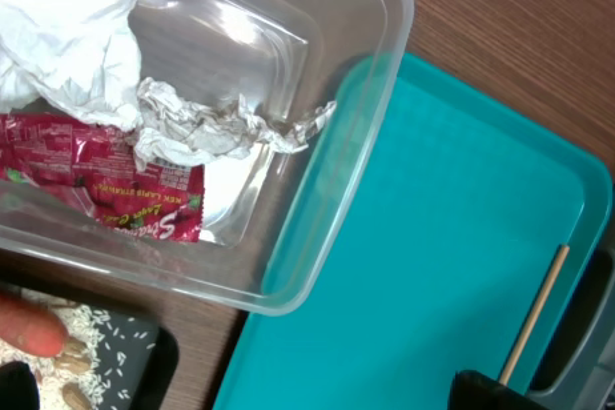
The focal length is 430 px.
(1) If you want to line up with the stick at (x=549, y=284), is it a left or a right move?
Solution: right
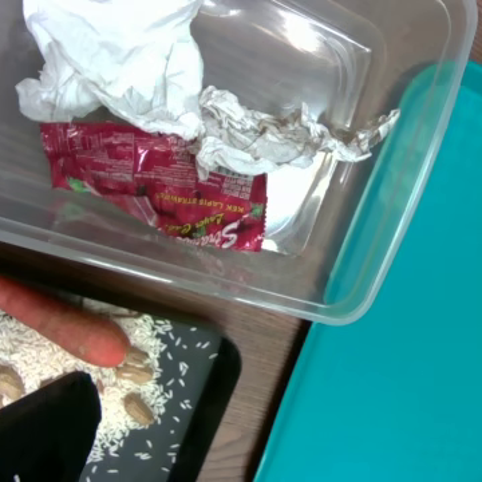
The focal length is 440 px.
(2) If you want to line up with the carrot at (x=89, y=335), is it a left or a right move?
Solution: left
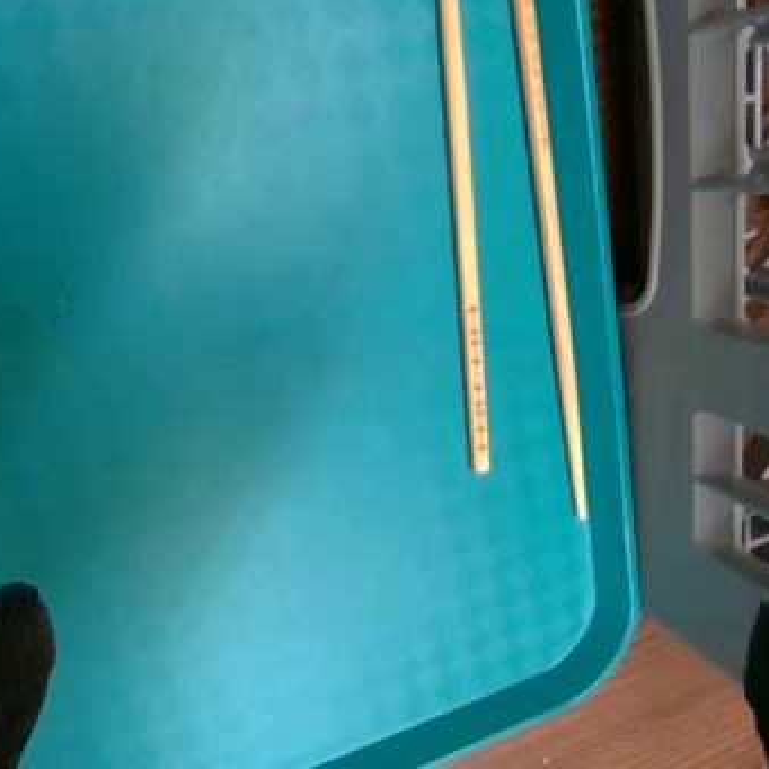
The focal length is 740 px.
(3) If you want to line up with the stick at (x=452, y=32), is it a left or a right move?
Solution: right
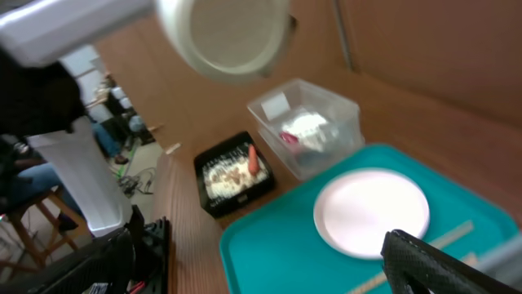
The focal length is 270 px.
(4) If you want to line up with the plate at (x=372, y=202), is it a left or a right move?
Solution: right
